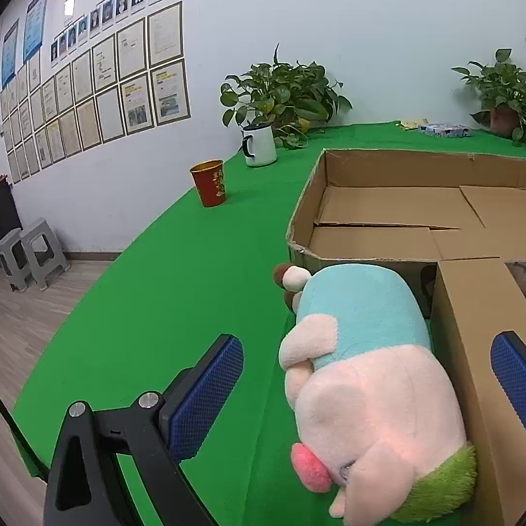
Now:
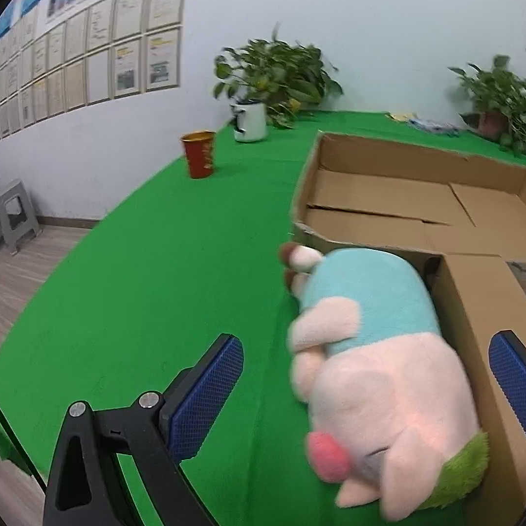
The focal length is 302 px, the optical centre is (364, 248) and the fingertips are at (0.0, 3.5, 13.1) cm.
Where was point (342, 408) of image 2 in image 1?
[314, 420]
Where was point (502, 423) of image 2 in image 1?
[486, 436]
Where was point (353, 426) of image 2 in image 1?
[325, 438]
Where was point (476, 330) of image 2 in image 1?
[463, 338]
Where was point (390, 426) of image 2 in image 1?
[360, 438]
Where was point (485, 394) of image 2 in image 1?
[472, 404]
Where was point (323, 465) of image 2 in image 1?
[303, 474]
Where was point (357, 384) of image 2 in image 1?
[327, 398]
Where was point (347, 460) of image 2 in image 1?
[325, 471]
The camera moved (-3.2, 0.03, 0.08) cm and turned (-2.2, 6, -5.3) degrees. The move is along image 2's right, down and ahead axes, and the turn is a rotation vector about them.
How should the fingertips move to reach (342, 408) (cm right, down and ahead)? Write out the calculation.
In image 1: (314, 420)
Lens distortion: too large to triangulate
Depth by eye ≈ 12.2 cm
Right of the camera ≈ -1.0 cm
Down from the camera ≈ 7.2 cm
From the fingertips = (right, down, depth) − fingertips = (-1.0, 7.2, 12.2) − (0.0, 3.5, 13.1) = (-1.0, 3.7, -0.9) cm
Between the fingers? no
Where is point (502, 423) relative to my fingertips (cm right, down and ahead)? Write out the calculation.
In image 1: (486, 436)
Lens distortion: too large to triangulate
Depth by eye ≈ 11.8 cm
Right of the camera ≈ 6.7 cm
Down from the camera ≈ 8.5 cm
From the fingertips = (right, down, depth) − fingertips = (6.7, 8.5, 11.8) − (0.0, 3.5, 13.1) = (6.7, 5.0, -1.3) cm
Between the fingers? no
